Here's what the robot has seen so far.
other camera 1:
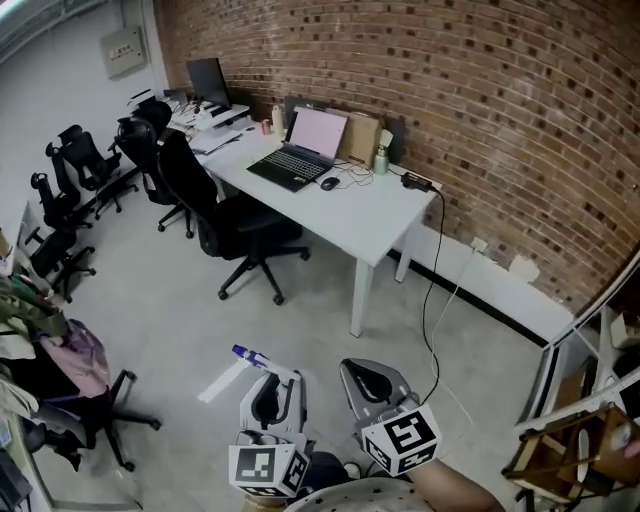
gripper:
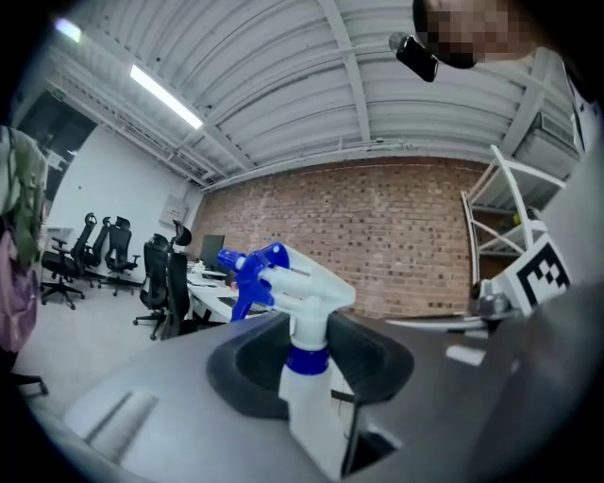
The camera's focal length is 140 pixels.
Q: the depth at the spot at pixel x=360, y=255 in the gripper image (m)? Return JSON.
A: {"value_m": 1.19}
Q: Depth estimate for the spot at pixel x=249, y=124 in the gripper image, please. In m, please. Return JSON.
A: {"value_m": 1.52}
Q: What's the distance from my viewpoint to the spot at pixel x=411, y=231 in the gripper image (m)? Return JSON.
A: {"value_m": 1.07}
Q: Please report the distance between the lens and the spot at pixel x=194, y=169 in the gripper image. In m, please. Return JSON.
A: {"value_m": 2.27}
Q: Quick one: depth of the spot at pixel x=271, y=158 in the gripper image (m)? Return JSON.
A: {"value_m": 2.10}
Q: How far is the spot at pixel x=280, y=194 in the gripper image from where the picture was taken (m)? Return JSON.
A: {"value_m": 1.77}
